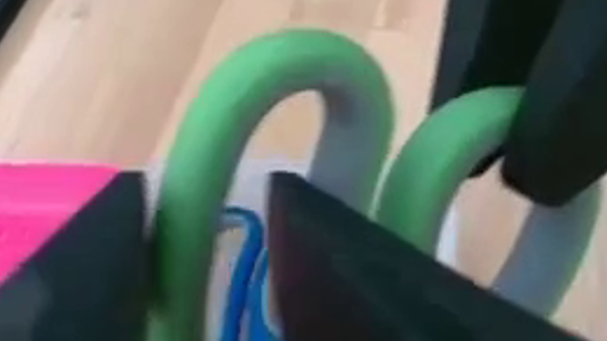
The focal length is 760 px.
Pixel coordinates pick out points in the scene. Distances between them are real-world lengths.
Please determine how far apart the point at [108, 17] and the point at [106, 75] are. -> 0.050 m
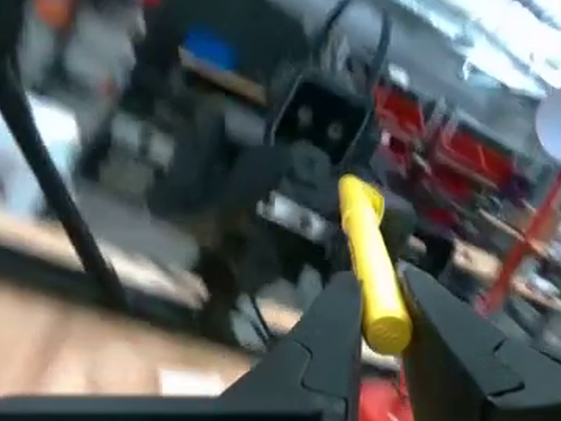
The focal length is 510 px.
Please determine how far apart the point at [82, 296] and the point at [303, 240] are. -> 0.480 m
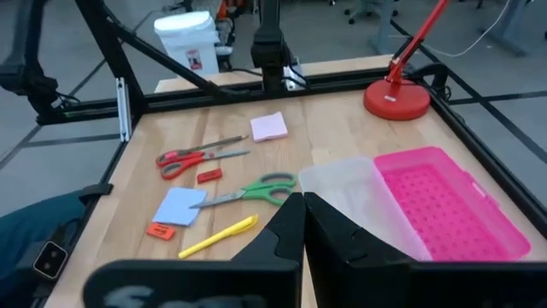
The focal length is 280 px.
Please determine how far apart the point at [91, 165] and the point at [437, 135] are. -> 2.039 m
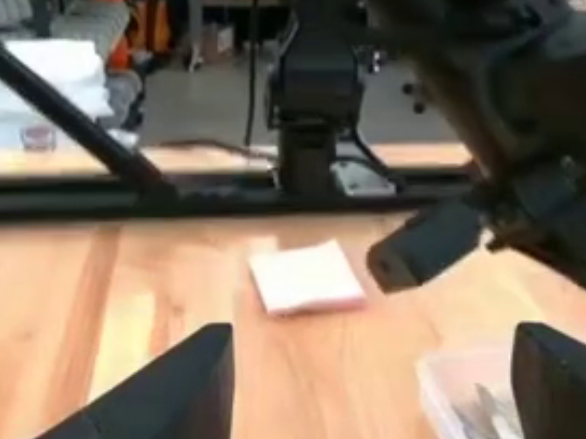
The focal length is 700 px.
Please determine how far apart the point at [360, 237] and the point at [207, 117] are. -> 2.815 m
